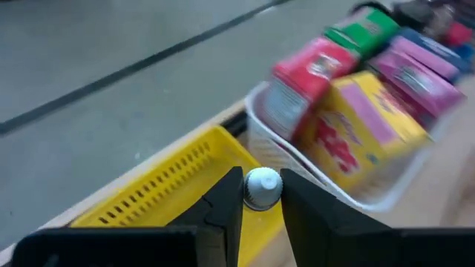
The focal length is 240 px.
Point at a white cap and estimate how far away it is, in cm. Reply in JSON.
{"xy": [261, 188], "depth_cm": 9.2}
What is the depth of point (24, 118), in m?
1.252
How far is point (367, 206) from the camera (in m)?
0.175
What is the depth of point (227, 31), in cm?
175.5
